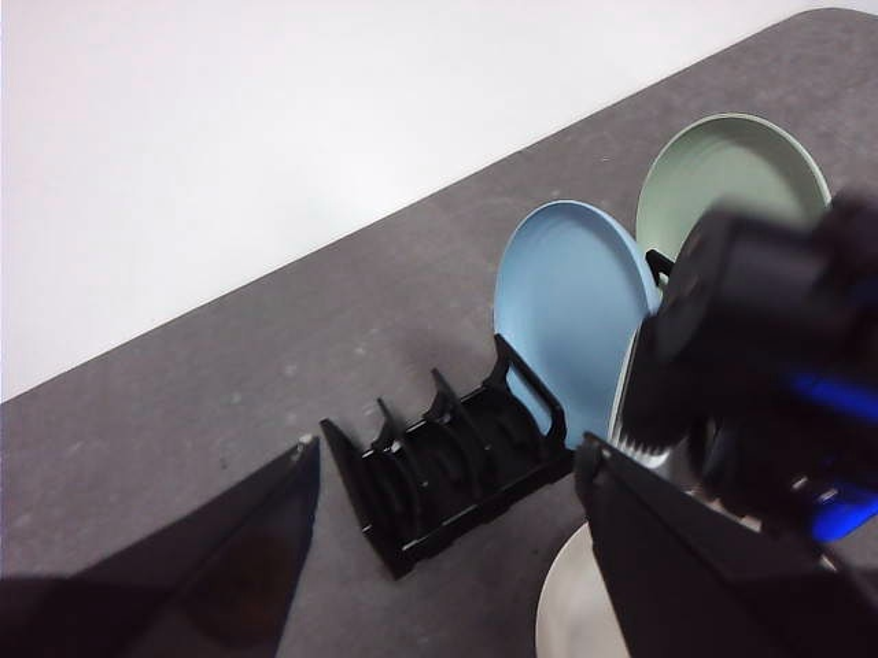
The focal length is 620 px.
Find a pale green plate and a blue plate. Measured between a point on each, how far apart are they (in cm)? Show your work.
Pale green plate: at (726, 173), depth ≈ 53.7 cm
Blue plate: at (568, 315), depth ≈ 53.5 cm
Offset in the image plane ≈ 18.2 cm
Depth offset = 53.7 − 53.5 = 0.2 cm
Distance = √(offset in the image plane² + depth offset²) = √(18.2² + 0.2²) = 18.2 cm
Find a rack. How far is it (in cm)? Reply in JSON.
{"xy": [447, 459], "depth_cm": 54.8}
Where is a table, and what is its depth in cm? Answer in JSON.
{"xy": [206, 399], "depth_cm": 70.3}
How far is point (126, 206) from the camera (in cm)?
73.5
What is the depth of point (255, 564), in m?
0.096
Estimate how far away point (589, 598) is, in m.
0.449
